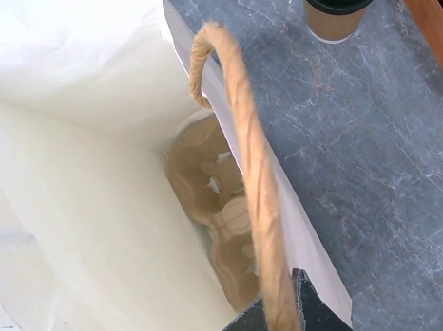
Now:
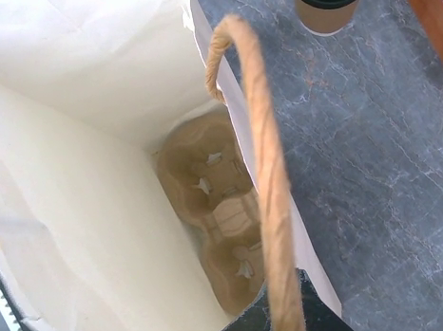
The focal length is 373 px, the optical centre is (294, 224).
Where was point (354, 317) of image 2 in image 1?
[356, 314]
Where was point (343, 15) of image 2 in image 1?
[349, 24]
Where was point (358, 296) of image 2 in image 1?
[361, 294]
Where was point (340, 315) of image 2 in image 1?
[347, 313]
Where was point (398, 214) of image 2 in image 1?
[401, 215]
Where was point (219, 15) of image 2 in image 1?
[230, 21]
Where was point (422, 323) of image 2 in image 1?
[423, 322]
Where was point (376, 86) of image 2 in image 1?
[380, 92]
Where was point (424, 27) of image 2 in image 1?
[426, 37]
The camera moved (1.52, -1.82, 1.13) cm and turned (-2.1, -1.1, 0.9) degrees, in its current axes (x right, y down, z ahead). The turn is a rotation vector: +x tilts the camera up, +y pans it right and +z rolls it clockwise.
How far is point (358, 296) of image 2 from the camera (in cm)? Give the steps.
In image 1: (361, 294)
Lens distortion: small
Corrected for the turn = (361, 294) rotated by (2.1, 1.1, -0.9) degrees = (369, 279)
Parallax in y = 279 − 296 = -17 px
Pixels from centre = 279 − 224 = 55 px
Depth = (focal length × move down − pixels from centre × move ahead) ÷ parallax = (373 × (-1.82) − 55 × 1.13) ÷ (-17) = (-678.86 − 62.15) ÷ (-17) = -741.01 ÷ (-17) = 43.6 cm
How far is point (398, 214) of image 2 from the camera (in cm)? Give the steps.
In image 1: (401, 215)
Lens distortion: small
Corrected for the turn = (401, 215) rotated by (2.1, 1.1, -0.9) degrees = (409, 199)
Parallax in y = 199 − 214 = -15 px
Pixels from centre = 199 − 224 = -25 px
Depth = (focal length × move down − pixels from centre × move ahead) ÷ parallax = (373 × (-1.82) − (-25) × 1.13) ÷ (-15) = (-678.86 − (-28.25)) ÷ (-15) = -650.61 ÷ (-15) = 43.4 cm
